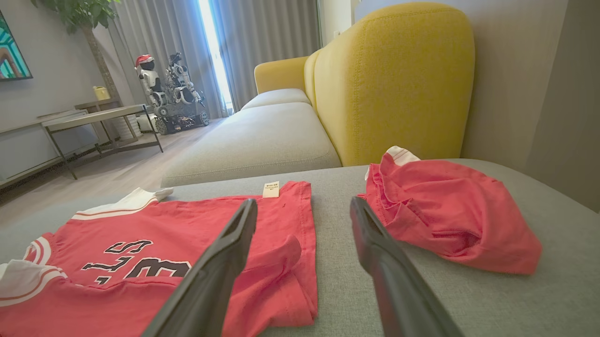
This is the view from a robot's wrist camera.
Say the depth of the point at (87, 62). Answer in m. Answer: approx. 2.66 m
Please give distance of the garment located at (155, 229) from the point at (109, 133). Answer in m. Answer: approx. 3.12 m
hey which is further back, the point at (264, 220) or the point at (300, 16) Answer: the point at (300, 16)
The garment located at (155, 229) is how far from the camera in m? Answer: approx. 0.32 m
